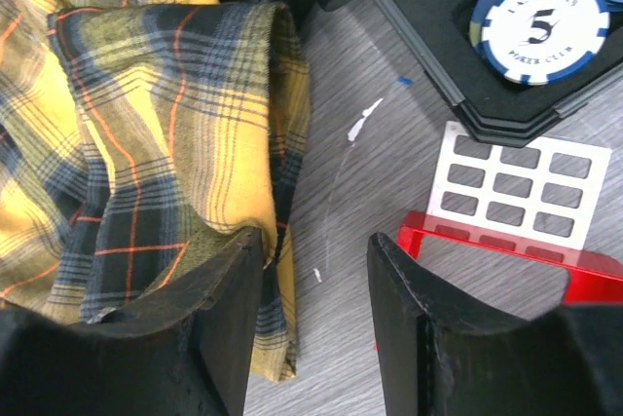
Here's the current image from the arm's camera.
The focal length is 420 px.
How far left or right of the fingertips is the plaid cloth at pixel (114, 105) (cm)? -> 10 left
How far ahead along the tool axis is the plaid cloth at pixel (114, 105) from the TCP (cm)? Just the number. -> 9
